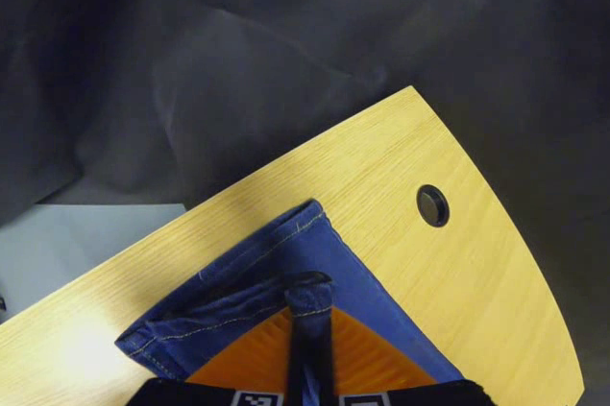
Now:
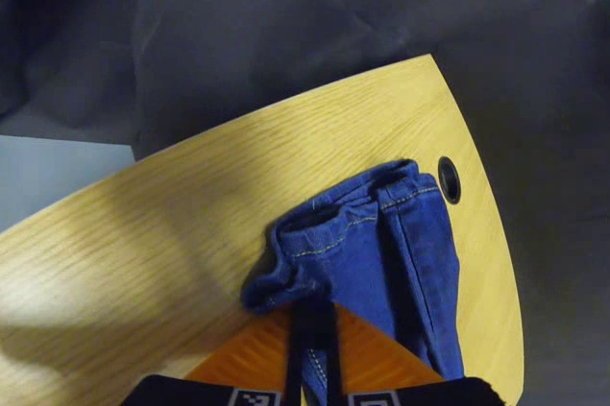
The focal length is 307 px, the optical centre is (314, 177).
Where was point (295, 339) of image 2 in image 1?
on the gripper
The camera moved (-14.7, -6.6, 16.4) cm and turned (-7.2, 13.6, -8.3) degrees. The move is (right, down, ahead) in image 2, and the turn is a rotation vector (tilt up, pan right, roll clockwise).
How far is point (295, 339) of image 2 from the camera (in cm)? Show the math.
Match in image 1: it moves with the camera, so can't triangulate
Estimated depth: about 9.5 cm
